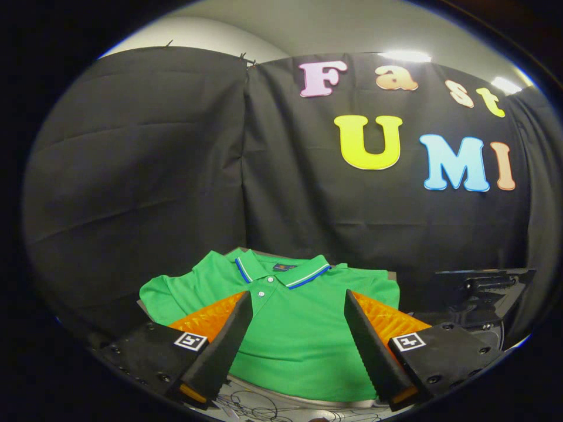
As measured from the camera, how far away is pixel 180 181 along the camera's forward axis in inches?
26.25

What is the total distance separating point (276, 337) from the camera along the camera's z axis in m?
0.178

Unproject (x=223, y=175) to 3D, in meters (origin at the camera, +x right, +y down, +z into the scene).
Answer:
(-0.265, -0.183, 0.828)

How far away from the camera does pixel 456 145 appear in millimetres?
576

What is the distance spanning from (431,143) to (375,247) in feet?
2.152

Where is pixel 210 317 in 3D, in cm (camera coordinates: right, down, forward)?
(-4.7, 7.5, 9.7)

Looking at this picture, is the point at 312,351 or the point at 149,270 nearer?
the point at 312,351

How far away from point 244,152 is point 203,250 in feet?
1.838

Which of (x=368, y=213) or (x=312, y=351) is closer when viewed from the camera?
(x=312, y=351)

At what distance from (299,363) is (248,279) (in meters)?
0.187

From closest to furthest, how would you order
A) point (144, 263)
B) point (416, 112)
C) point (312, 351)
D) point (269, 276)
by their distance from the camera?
point (312, 351) → point (269, 276) → point (144, 263) → point (416, 112)

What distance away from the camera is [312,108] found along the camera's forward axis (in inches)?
33.32

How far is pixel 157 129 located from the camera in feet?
1.791

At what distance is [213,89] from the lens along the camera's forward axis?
2.311 ft

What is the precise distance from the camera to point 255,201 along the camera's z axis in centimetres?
93.5

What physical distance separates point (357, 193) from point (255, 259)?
662 millimetres

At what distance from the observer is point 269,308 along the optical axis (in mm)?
237

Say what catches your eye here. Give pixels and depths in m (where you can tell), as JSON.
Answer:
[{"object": "dark washing machine", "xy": [480, 296]}, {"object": "green polo shirt", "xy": [287, 334], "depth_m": 0.184}]
